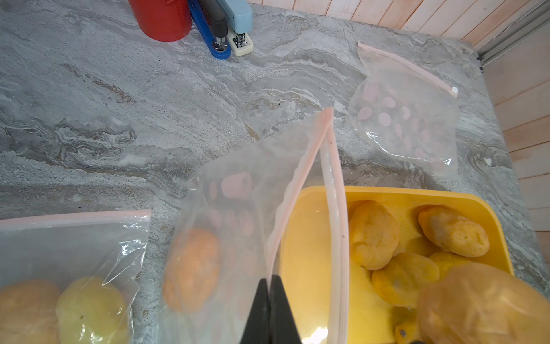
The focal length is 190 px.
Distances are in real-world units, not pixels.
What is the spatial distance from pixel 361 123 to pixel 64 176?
0.469m

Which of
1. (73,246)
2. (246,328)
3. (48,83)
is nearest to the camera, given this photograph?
(246,328)

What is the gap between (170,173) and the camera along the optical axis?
0.940 feet

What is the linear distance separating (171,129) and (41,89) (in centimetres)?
18.7

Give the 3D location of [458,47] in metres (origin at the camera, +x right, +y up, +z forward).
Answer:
(0.478, 0.305, 0.486)

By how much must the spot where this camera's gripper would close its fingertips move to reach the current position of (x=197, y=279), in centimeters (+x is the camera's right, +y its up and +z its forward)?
(-8.4, -6.2, 12.8)

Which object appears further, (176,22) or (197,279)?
(176,22)

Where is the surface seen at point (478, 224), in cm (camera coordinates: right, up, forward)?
(32.3, -6.9, 29.7)

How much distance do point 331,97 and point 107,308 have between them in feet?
1.419

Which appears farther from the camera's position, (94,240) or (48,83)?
(48,83)

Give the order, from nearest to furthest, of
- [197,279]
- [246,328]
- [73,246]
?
[246,328], [197,279], [73,246]

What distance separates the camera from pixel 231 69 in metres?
0.345

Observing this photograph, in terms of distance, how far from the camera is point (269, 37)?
37.8cm

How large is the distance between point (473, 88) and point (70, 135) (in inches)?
31.91

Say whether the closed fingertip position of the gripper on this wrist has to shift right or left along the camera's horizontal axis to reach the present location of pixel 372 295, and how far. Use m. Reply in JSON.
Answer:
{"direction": "right", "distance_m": 0.160}

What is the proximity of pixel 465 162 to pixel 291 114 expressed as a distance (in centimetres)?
38.6

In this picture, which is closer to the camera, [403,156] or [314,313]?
[314,313]

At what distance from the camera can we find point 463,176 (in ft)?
1.293

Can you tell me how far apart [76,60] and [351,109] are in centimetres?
46.8

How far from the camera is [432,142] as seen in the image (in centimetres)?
37.5

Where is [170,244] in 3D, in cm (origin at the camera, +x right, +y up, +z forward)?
(-13.6, -8.7, 26.3)

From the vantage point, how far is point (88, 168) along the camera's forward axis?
268 mm

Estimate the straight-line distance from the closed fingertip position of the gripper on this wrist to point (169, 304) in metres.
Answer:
0.201

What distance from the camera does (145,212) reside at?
26.8 cm

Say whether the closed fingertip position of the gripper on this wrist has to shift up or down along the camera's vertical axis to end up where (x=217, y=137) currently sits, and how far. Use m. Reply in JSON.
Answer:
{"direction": "up", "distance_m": 0.109}

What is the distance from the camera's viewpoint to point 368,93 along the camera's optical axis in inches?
14.94

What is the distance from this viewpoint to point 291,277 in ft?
0.923
